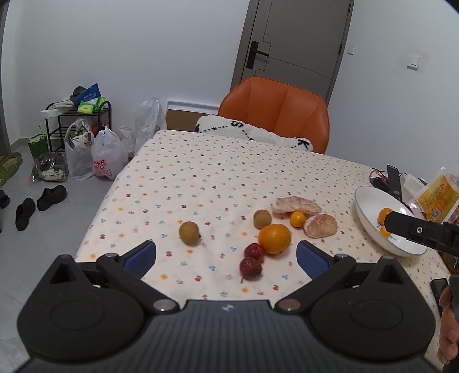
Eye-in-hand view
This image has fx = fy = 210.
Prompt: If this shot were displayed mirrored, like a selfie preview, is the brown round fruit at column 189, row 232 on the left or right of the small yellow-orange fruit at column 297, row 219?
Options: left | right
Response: right

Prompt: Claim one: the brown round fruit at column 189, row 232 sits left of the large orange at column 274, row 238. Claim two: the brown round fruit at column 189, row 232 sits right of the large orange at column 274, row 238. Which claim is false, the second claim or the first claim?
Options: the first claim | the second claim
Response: the second claim

